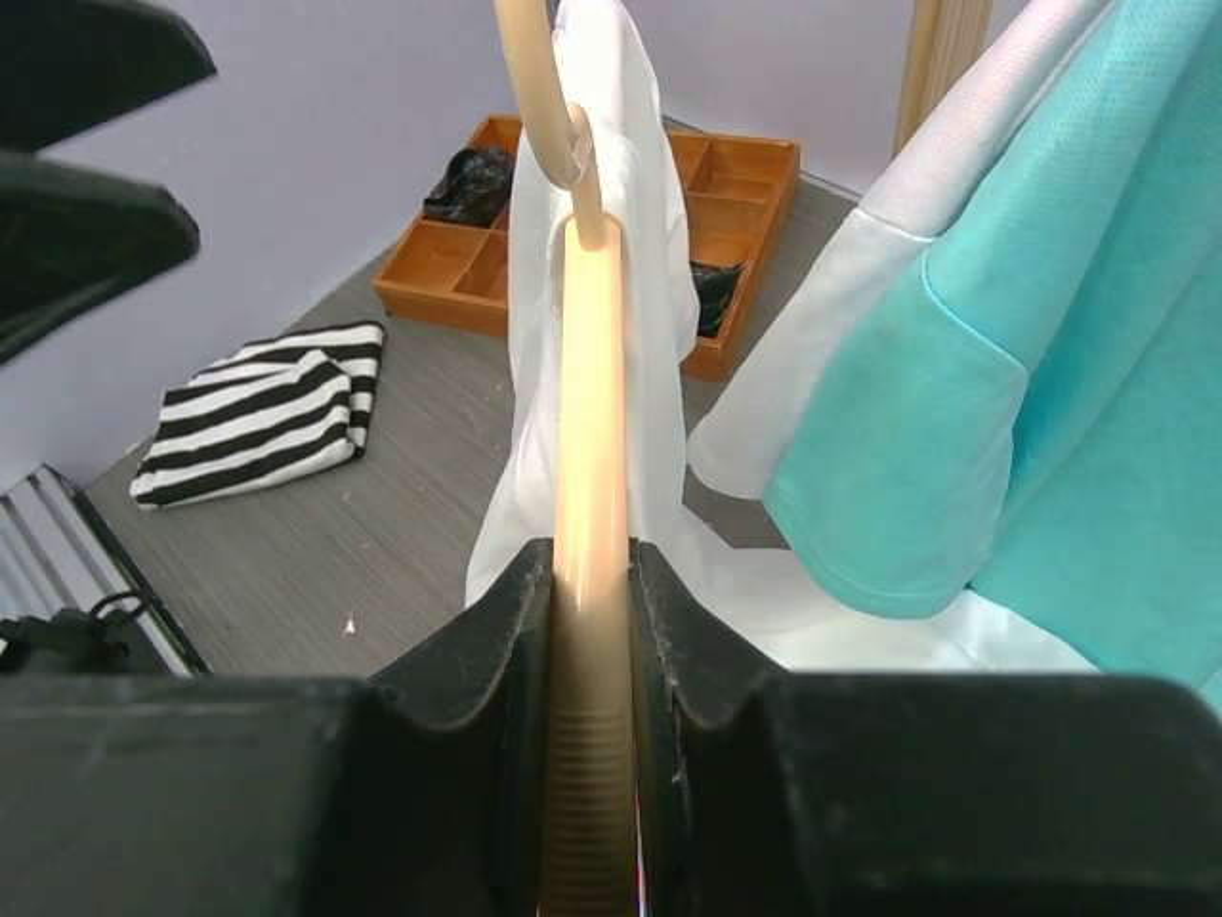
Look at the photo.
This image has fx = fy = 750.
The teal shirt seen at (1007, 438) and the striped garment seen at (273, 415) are sixty-three centimetres apart.
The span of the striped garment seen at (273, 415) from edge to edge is twenty-two centimetres.
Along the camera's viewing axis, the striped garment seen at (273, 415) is sixty-nine centimetres out.
